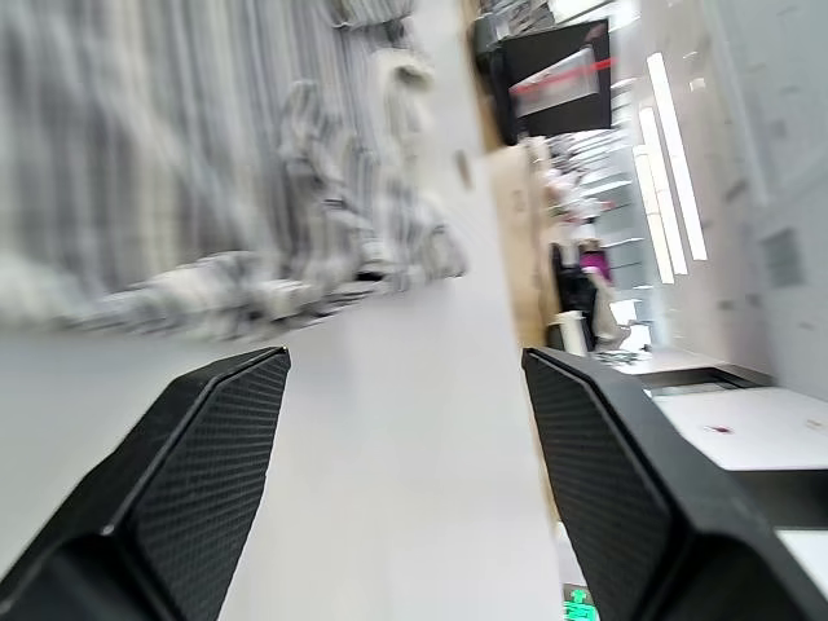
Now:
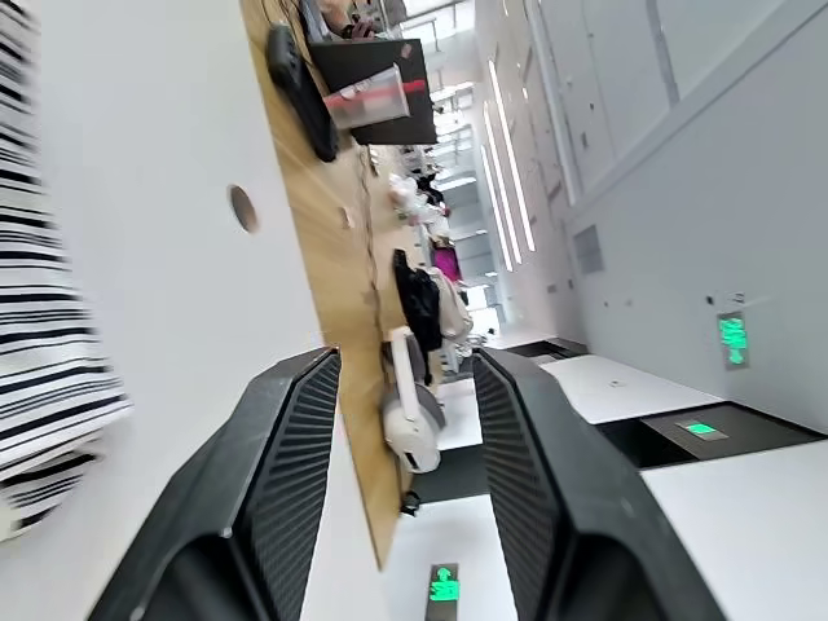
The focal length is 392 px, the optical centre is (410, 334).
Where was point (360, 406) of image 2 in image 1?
hidden
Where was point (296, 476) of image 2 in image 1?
on the gripper
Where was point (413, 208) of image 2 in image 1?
[571, 203]
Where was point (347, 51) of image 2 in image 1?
[536, 40]
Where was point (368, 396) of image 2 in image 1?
hidden
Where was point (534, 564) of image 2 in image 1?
on the gripper
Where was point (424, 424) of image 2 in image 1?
hidden
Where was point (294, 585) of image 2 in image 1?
on the gripper
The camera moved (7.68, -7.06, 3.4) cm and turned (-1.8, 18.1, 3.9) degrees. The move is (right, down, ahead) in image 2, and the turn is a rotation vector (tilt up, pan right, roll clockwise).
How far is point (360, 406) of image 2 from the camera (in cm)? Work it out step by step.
Same point in image 1: hidden, so can't triangulate
Depth by eye ≈ 62.5 cm
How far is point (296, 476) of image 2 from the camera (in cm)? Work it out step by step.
Same point in image 1: it moves with the camera, so can't triangulate
Depth by eye ≈ 7.3 cm
